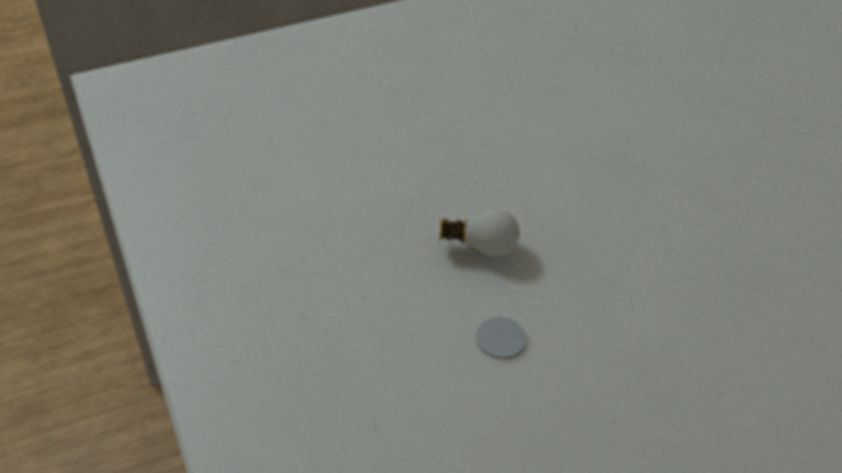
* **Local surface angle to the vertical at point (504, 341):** 90 deg
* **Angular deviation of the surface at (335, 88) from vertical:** 90 deg
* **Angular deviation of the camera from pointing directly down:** 44 deg
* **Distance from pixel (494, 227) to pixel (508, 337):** 2 inches
